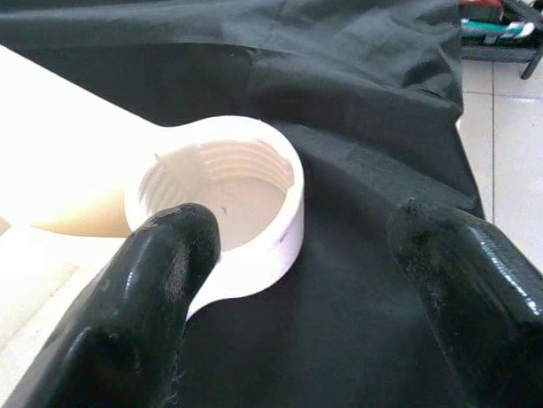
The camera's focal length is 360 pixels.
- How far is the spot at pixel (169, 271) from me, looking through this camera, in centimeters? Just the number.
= 7.3
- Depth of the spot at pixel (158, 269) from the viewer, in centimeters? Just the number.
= 7.0
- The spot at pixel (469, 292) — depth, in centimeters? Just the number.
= 6.6
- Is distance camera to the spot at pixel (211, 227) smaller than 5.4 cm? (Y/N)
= N
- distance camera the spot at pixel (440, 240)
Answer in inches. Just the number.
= 3.0
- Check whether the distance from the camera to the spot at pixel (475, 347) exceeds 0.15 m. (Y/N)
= N
